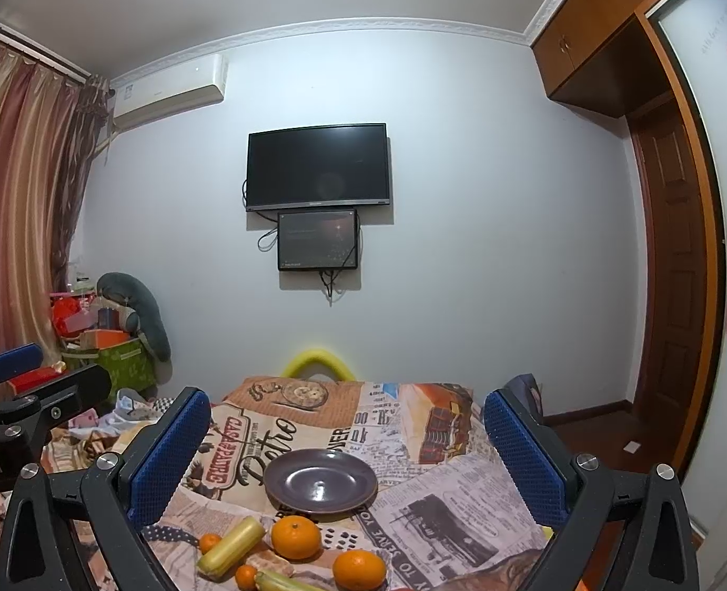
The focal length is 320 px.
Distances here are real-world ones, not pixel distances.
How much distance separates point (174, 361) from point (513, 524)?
183.8cm

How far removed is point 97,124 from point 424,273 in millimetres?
2423

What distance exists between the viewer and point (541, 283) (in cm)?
159.2

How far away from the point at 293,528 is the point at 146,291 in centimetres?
163.9

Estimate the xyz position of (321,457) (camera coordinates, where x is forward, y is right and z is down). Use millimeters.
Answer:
(559, -77, 306)

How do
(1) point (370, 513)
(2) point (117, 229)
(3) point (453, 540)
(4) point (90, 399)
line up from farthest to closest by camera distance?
(2) point (117, 229) → (1) point (370, 513) → (3) point (453, 540) → (4) point (90, 399)

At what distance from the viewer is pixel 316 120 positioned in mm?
1549

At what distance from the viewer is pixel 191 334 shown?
1625mm

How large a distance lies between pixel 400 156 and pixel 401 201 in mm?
245

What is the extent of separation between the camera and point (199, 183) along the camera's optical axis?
1.578m

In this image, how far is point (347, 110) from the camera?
154.3 centimetres

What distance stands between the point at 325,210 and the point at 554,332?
4.603ft

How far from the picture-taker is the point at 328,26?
1.489 metres

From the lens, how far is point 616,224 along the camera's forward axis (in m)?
1.559

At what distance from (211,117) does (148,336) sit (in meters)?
1.309

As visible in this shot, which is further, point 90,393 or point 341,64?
point 341,64

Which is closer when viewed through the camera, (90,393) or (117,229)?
(90,393)

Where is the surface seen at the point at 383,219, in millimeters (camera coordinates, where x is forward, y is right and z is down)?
(1581, 99, -377)

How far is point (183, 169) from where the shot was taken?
61.88 inches

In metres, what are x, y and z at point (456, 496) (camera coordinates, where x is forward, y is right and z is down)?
(0.452, 0.160, 0.331)

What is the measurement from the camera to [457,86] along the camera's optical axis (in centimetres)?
152.2

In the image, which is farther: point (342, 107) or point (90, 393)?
point (342, 107)

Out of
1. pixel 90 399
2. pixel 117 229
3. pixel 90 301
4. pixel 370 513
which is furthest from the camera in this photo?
pixel 117 229
